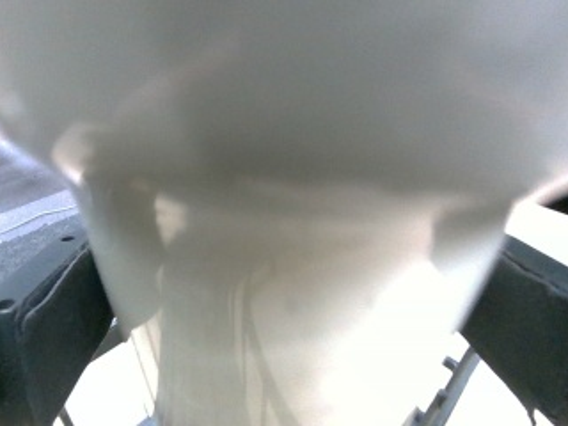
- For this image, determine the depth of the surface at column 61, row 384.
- That's 2.7 inches.
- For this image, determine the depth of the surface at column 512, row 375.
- That's 3.1 inches.
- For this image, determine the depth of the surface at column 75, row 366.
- That's 2.9 inches.
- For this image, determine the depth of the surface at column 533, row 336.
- That's 2.9 inches.
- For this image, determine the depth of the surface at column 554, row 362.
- That's 2.8 inches.
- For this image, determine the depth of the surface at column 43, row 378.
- That's 2.5 inches.
